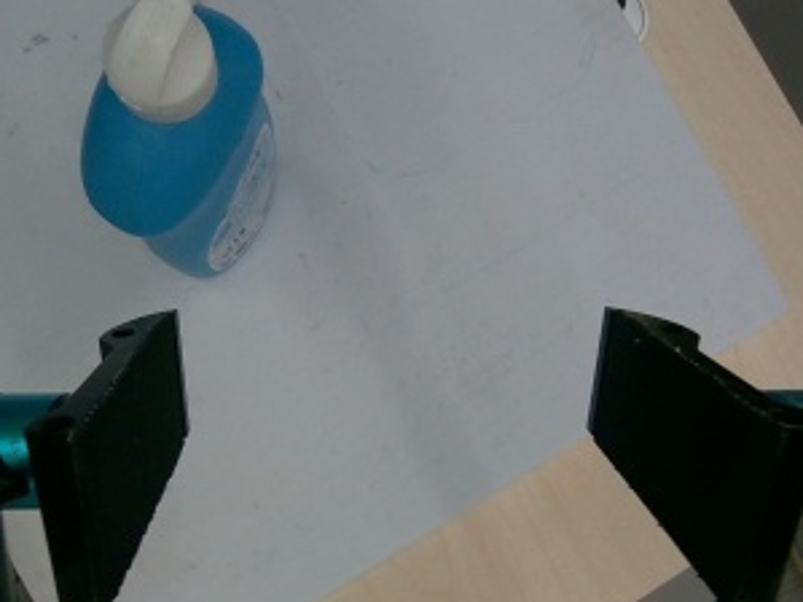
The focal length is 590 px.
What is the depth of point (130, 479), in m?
0.08
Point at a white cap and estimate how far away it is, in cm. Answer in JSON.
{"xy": [159, 60], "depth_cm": 16.5}
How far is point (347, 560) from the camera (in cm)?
35.2
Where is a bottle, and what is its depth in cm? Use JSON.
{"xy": [178, 143], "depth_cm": 19.0}
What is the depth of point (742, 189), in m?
0.40
